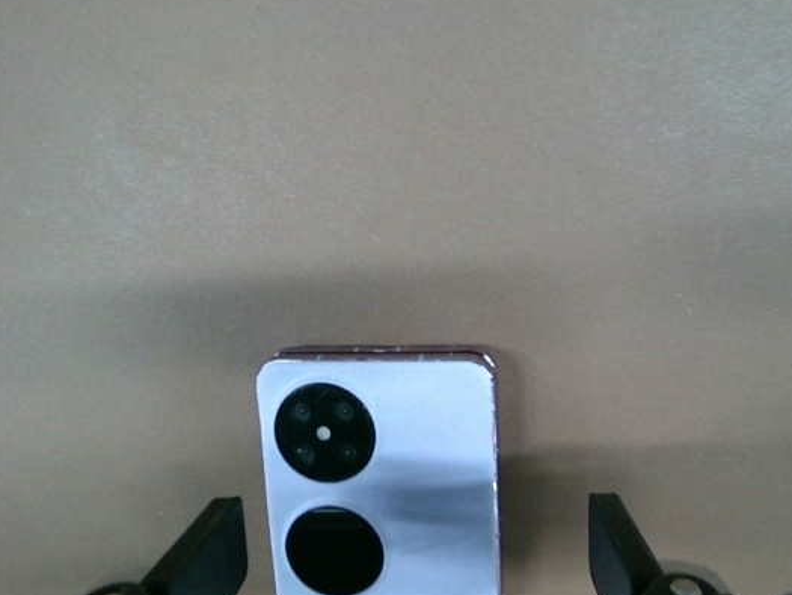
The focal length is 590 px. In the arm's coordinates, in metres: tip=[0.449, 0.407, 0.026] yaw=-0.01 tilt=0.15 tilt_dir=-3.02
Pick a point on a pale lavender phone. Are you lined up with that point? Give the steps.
Pale lavender phone: at (380, 490)
Where the gripper would land: (420, 500)
Error right in the image ~ -0.011 m
Error up in the image ~ 0.003 m
Image right, in the arm's axes = (cos(yaw), sin(yaw)) = (cos(-0.01), sin(-0.01)) = (1.000, -0.010)
Image up, in the arm's axes = (-sin(yaw), cos(yaw)) = (0.010, 1.000)
Move = error right * image right + error up * image up = -0.011 * (1.000, -0.010) + 0.003 * (0.010, 1.000) = (-0.011, 0.003) m
Target = tip + move = (0.449, 0.407) + (-0.011, 0.003) = (0.438, 0.410) m
Length of the move = sqrt((-0.011)**2 + 0.003**2) = 0.011 m
Lined up (within 0.02 m)? 0.011 < 0.02, so yes
